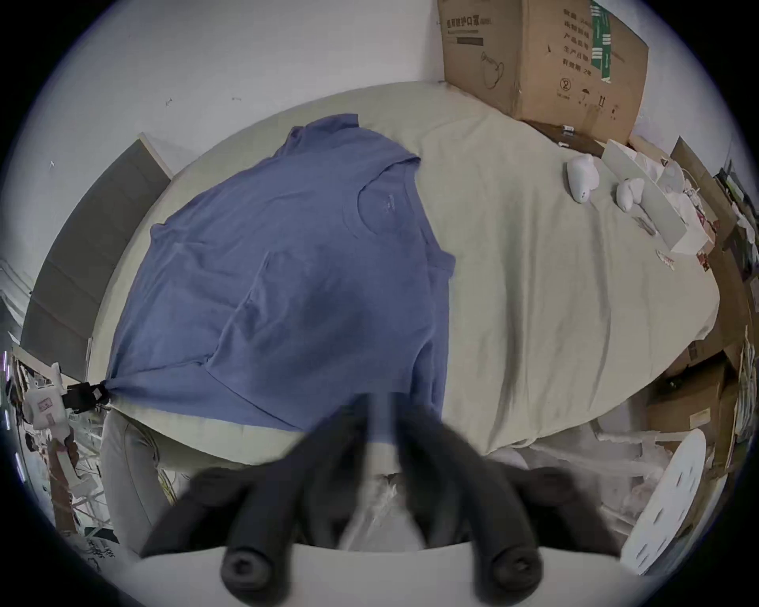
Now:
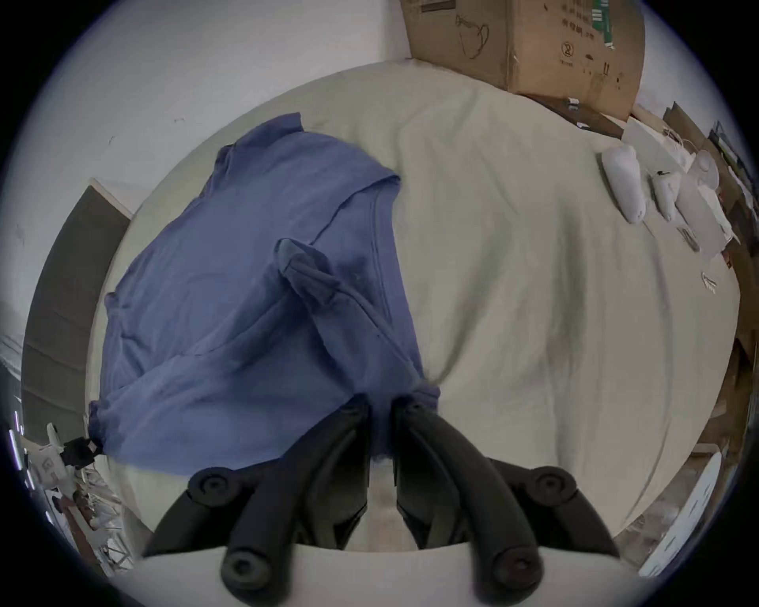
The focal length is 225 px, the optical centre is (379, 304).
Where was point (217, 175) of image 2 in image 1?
[291, 144]
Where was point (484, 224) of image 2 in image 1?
[464, 185]
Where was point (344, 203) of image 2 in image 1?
[386, 168]
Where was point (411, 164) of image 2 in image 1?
[427, 155]
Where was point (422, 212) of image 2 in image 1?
[430, 177]
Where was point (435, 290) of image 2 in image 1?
[432, 208]
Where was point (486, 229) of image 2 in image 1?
[464, 188]
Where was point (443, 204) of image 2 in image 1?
[442, 175]
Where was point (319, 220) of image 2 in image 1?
[370, 175]
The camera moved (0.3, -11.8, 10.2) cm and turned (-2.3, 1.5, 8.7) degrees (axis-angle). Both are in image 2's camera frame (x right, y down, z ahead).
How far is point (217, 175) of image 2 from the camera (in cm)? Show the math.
Same point in image 1: (291, 144)
Lens distortion: too large to triangulate
Estimated depth ≈ 23.9 cm
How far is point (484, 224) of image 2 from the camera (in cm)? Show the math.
Same point in image 1: (464, 185)
Lens distortion: too large to triangulate
Estimated depth ≈ 14.3 cm
